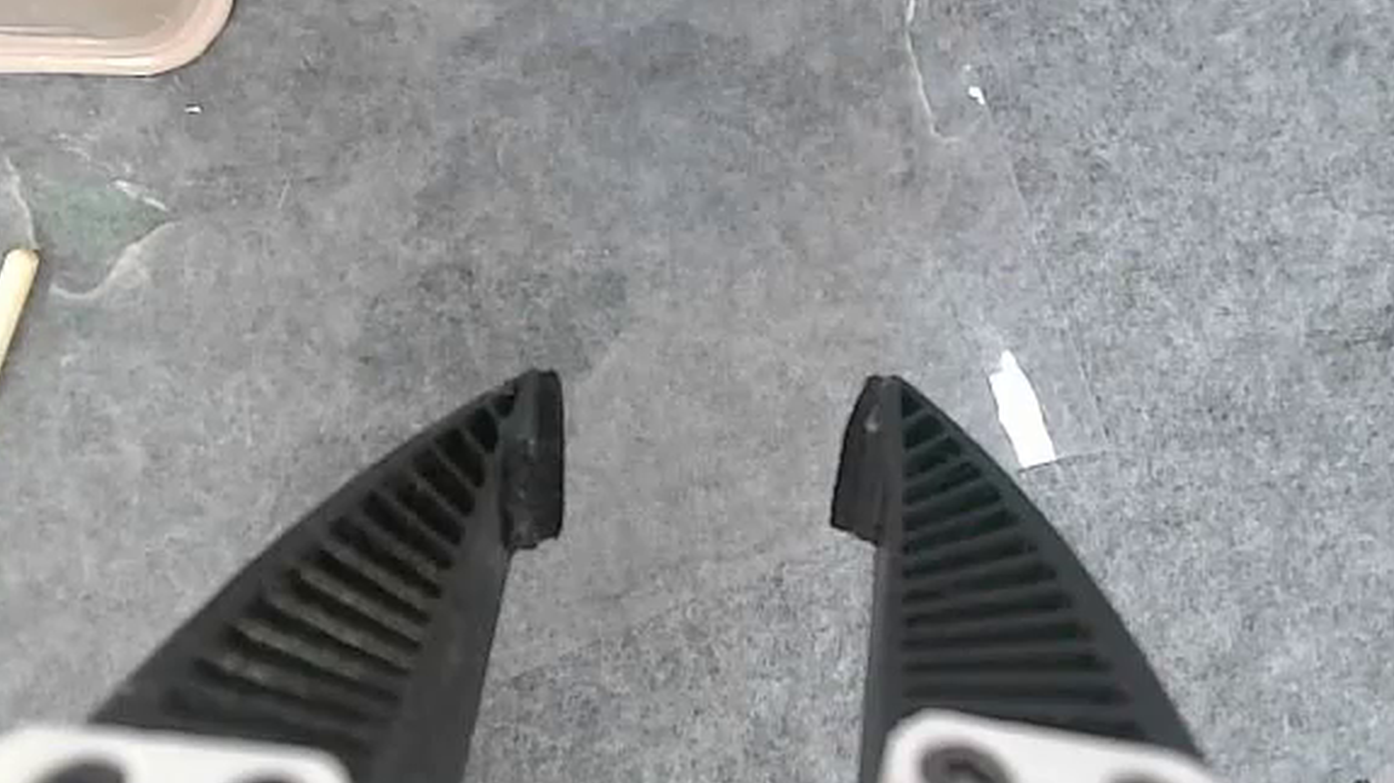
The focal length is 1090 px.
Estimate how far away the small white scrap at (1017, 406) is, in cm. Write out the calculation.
Physical size ≈ 2.5 cm
Opposite edges: (1001, 356), (1037, 464)
Apparent size = √((1037 - 1001)² + (464 - 356)²) = 114 px
Distance from the camera = focal length × physical size / apparent size = 1090 × 2.5 / 114 = 23.9 cm
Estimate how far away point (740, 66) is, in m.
0.232
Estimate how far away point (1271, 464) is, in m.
0.248
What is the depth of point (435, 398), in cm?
22.5
